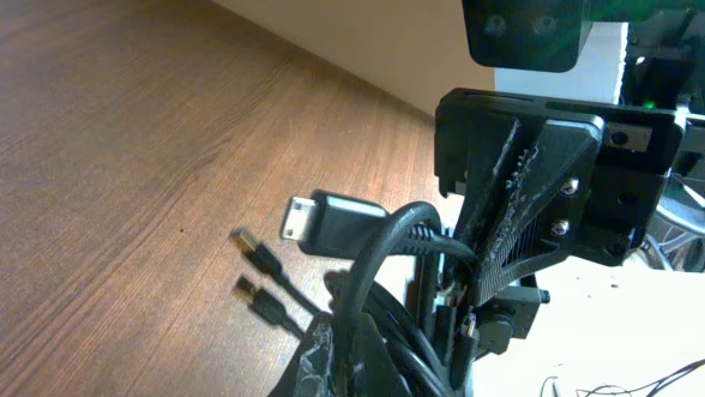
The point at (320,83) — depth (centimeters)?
About 77.5 cm.

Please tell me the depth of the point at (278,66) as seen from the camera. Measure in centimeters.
I'd say 75.0 cm.

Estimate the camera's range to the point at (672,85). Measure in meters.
Approximately 0.211 m.

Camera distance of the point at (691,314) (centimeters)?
32.7 cm from the camera.

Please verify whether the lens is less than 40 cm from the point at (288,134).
no

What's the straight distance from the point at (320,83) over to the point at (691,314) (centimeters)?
It comes to 65.6 cm.

